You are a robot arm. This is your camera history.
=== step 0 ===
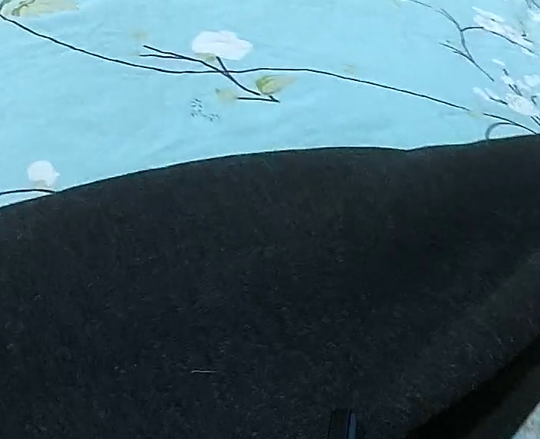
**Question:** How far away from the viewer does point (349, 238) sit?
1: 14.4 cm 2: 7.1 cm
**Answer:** 1

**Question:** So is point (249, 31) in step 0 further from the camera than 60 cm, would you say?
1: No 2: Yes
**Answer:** 1

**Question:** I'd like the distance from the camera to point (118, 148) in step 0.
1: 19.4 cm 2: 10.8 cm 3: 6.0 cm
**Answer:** 1

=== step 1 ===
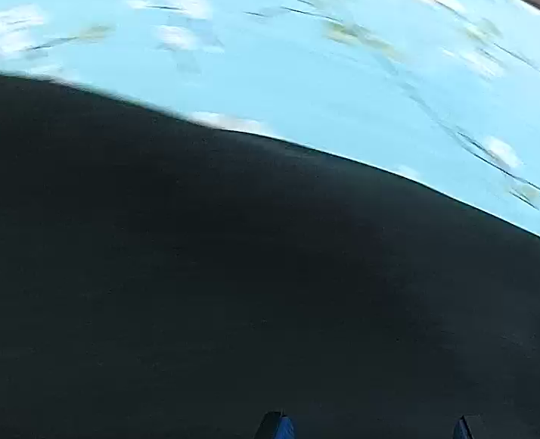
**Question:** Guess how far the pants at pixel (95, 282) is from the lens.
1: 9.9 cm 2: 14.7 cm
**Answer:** 2

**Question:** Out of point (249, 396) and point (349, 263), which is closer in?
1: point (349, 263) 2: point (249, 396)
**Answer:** 2

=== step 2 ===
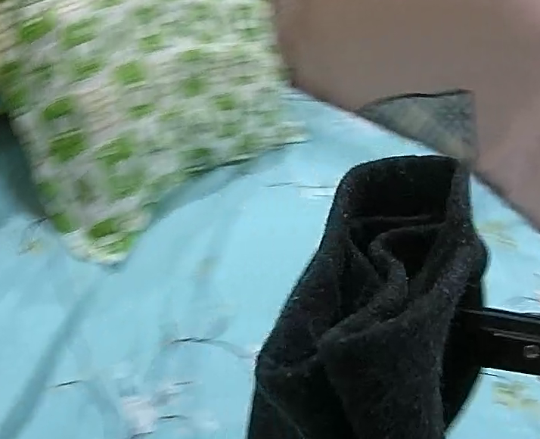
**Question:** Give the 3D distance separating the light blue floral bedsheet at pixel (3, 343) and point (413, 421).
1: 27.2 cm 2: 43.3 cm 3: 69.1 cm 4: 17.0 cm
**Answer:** 1

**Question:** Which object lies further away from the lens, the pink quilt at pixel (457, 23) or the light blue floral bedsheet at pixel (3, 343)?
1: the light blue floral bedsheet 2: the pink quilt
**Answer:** 2

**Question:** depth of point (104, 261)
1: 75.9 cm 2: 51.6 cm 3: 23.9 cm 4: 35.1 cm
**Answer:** 4

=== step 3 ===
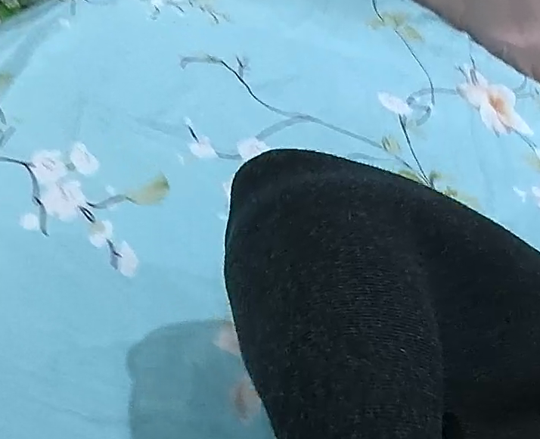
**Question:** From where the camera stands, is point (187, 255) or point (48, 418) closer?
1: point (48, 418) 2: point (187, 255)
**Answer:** 1

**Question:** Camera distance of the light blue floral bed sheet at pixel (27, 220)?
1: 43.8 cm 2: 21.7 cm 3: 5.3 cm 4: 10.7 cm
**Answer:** 2

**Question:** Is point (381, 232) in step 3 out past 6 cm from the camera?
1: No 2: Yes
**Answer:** 2

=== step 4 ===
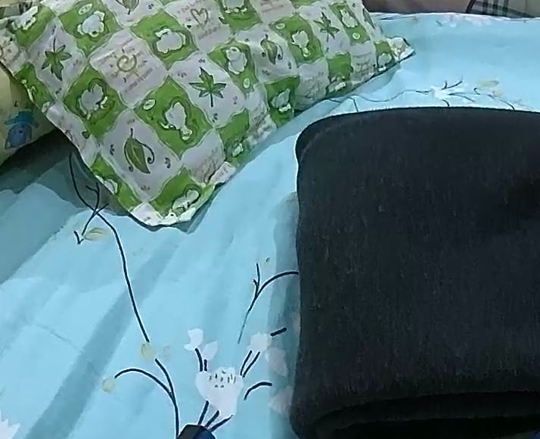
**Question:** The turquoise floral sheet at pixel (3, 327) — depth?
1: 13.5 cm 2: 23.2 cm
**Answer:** 2

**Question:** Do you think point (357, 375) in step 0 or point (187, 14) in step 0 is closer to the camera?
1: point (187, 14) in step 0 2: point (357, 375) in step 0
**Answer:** 2

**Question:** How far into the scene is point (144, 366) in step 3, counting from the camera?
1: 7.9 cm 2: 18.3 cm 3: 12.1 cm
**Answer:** 2

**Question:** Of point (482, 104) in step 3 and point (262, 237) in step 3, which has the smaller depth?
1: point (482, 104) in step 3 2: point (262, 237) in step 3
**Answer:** 2

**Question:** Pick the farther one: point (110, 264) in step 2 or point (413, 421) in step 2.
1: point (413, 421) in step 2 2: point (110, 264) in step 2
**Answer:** 2

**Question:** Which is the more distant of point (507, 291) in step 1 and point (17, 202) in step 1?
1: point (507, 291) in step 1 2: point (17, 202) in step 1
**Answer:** 1

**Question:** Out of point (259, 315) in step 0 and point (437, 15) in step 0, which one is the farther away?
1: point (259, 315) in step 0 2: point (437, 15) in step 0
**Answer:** 2

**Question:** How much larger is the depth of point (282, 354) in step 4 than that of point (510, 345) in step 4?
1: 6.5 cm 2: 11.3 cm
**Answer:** 1

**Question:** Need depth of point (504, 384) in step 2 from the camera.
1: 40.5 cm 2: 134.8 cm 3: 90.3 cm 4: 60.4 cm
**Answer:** 1

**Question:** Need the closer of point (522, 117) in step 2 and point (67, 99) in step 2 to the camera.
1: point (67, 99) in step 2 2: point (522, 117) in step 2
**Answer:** 1

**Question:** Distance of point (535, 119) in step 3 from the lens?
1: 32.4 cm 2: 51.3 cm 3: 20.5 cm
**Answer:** 2

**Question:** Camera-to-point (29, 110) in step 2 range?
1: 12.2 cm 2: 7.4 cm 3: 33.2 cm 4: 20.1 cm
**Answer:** 3

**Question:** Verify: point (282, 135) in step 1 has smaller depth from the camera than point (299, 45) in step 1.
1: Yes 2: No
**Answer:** 1

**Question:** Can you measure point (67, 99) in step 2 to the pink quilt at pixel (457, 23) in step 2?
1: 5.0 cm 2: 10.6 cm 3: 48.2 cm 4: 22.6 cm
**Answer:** 3

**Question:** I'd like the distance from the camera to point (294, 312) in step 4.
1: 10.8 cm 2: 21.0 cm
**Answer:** 2

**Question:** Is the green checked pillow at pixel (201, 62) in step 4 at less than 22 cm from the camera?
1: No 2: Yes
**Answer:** 1

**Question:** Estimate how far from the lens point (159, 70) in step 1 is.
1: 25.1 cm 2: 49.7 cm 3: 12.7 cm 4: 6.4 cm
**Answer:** 1

